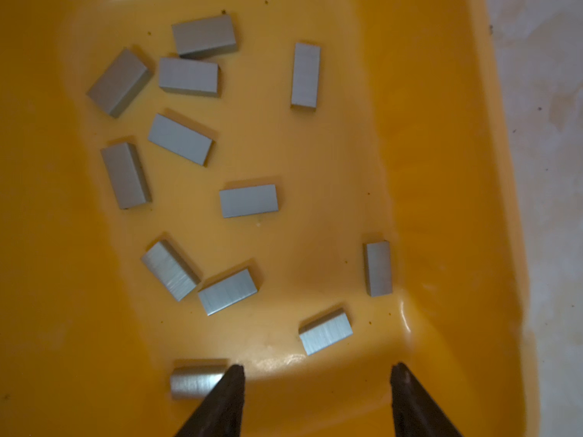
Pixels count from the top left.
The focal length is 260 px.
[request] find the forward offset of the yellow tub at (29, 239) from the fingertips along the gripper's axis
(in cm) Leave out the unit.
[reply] 1.8
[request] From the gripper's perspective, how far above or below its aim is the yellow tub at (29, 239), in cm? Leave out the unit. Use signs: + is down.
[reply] -4.5
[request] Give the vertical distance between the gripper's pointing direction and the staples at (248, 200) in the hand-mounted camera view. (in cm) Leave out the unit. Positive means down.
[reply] -4.3
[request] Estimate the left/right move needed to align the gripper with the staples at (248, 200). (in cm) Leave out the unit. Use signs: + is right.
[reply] -3.1
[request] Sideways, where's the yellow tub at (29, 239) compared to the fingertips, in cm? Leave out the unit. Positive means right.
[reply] -9.8
